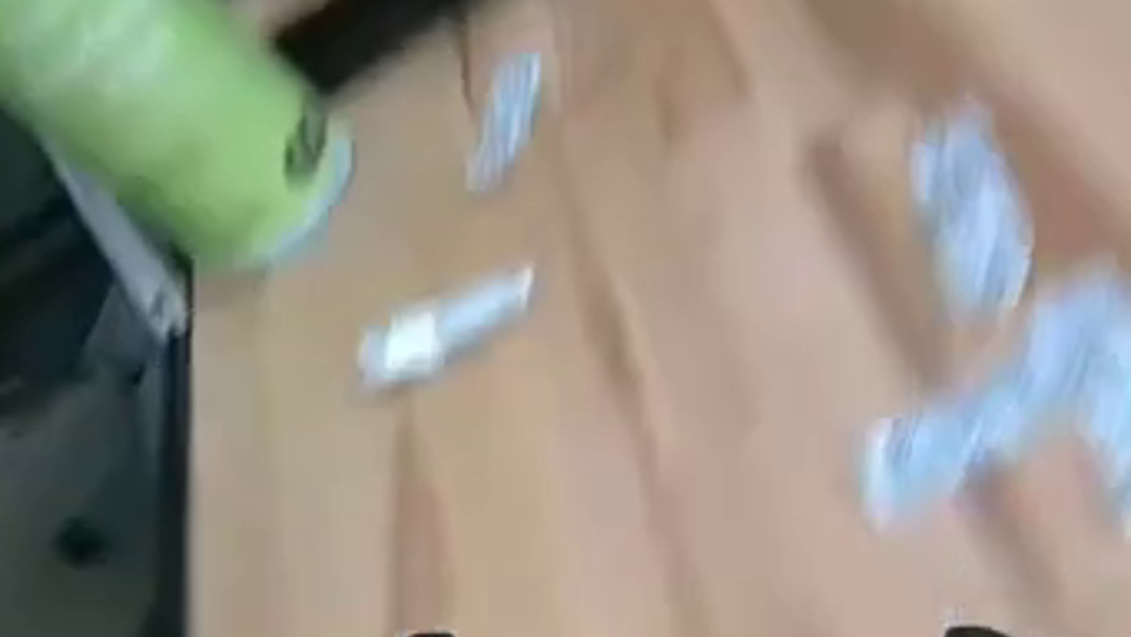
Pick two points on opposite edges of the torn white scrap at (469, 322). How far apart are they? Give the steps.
True span ≈ 8.4 cm
Opposite edges: (360, 366), (529, 299)
Apparent span = √((529 - 360)² + (366 - 299)²) = 182 px
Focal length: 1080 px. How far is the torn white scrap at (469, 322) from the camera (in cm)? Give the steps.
Depth = focal length × true span / apparent span = 1080 × 8.4 / 182 = 49.8 cm
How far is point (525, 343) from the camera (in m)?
0.452
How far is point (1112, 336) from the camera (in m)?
0.332
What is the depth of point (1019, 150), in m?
0.379
